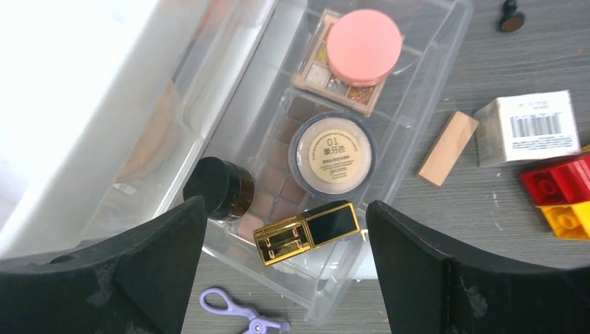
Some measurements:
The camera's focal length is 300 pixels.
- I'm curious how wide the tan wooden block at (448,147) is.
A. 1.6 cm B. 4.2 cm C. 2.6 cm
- C
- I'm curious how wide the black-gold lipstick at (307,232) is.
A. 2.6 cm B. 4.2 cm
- A
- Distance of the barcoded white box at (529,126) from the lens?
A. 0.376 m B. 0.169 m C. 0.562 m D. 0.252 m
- D
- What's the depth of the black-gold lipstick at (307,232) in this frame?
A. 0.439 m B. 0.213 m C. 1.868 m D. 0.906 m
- B
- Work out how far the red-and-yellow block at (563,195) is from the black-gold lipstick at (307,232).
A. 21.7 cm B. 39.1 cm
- A
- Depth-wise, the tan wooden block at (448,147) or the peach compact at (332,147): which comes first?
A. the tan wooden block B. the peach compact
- B
